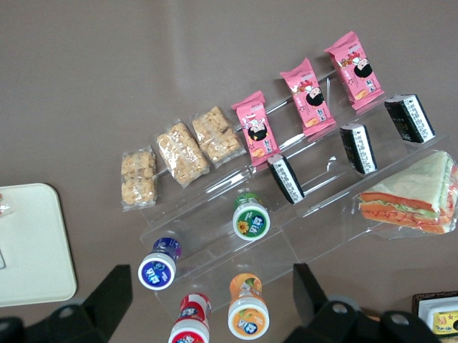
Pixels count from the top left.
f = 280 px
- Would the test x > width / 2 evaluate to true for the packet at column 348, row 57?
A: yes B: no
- A
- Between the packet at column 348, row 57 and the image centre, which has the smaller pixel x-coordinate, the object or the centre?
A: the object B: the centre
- B
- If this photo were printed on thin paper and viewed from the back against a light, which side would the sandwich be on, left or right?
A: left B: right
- A
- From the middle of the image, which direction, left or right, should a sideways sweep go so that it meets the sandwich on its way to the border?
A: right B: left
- A
